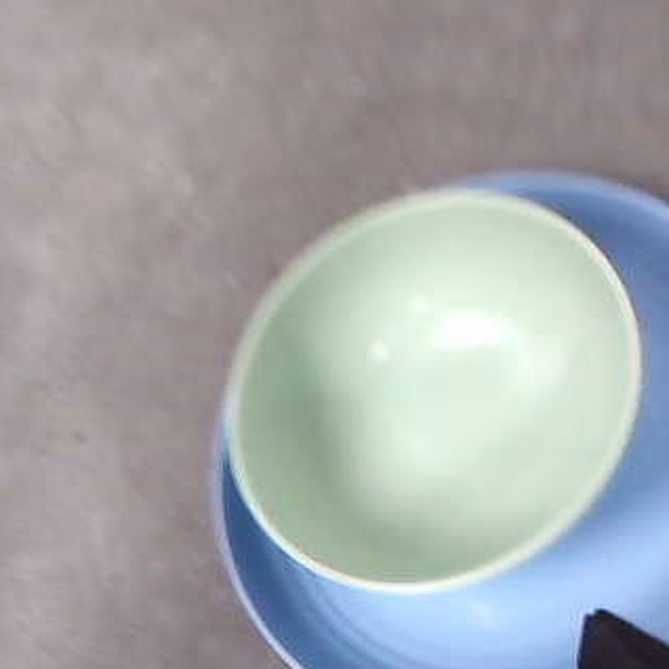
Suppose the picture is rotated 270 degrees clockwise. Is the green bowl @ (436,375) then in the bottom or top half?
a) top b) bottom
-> a
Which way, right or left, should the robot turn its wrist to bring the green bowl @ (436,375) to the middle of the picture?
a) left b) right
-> b
